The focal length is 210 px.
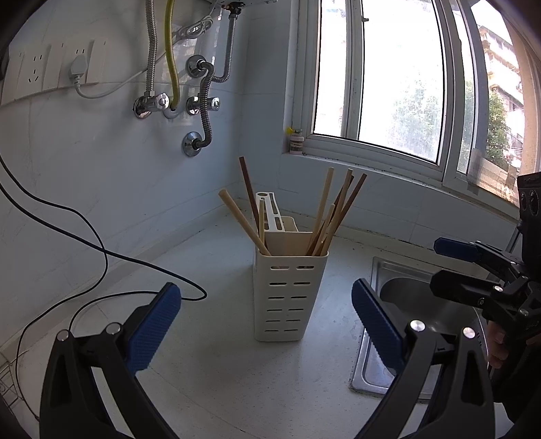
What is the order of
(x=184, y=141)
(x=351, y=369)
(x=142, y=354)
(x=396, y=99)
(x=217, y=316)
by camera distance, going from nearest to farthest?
(x=142, y=354)
(x=351, y=369)
(x=217, y=316)
(x=184, y=141)
(x=396, y=99)

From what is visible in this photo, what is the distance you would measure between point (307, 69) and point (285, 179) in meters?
0.381

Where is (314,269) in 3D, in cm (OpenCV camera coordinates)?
(4.9, 5.5, 22.5)

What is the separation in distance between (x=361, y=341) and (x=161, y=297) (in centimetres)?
32.9

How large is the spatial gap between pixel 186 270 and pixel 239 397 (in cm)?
29.4

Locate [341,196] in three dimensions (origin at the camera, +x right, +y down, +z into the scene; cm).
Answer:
(8.0, -2.6, 22.8)

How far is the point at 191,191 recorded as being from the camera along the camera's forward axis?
52.8 cm

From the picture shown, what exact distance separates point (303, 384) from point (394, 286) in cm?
36.8

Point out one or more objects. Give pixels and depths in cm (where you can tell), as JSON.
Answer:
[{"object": "yellow hose", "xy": [171, 54]}, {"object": "small jar", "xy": [297, 141], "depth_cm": 61.0}]

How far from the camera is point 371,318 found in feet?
0.279

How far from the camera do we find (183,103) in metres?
0.409

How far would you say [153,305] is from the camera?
81mm

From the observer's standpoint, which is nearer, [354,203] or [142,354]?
[142,354]

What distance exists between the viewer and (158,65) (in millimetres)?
297

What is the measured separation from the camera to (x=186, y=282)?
1.286ft

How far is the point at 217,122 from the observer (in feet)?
1.771

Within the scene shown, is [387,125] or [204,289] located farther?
[387,125]

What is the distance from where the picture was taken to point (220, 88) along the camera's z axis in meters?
0.496
